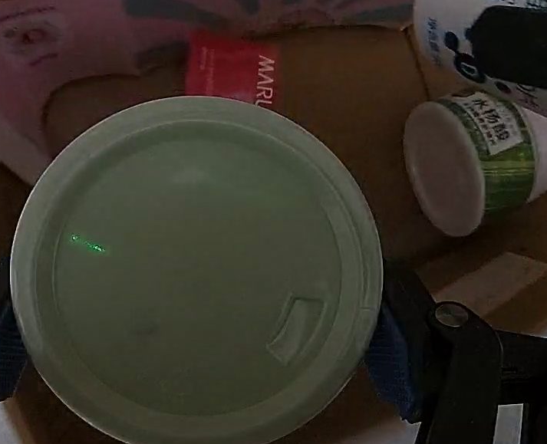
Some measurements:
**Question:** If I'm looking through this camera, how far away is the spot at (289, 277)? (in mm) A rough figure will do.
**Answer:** 80 millimeters.

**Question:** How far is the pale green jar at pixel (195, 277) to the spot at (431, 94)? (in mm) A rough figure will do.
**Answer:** 217 millimeters.

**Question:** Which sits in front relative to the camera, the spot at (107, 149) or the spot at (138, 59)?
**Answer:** The spot at (107, 149).

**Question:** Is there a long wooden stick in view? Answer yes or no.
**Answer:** No.

